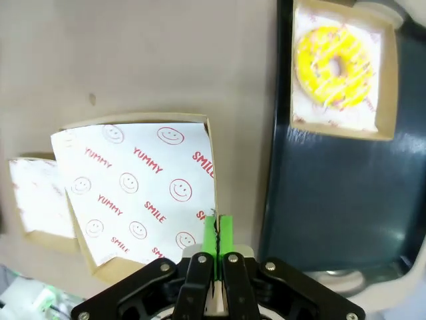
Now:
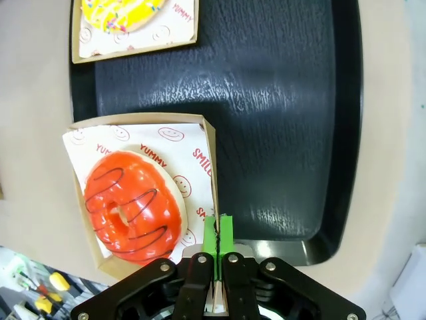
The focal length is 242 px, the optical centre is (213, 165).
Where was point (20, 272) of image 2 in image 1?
[50, 305]
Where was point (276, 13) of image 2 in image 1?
[412, 114]
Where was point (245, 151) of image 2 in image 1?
[381, 206]
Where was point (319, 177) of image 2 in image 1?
[411, 221]
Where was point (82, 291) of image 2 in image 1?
out of view
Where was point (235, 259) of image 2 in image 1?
on the gripper
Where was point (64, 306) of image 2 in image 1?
out of view
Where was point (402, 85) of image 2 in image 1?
out of view
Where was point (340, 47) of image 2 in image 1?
out of view
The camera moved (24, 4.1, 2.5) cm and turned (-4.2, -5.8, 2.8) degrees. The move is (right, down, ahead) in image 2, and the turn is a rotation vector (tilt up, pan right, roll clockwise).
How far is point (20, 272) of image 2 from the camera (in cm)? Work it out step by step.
Match in image 1: (50, 305)
Lens distortion: too large to triangulate
Depth by eye ≈ 57.4 cm
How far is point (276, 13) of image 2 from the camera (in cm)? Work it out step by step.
Match in image 1: (412, 114)
Lens distortion: too large to triangulate
Depth by eye ≈ 19.2 cm
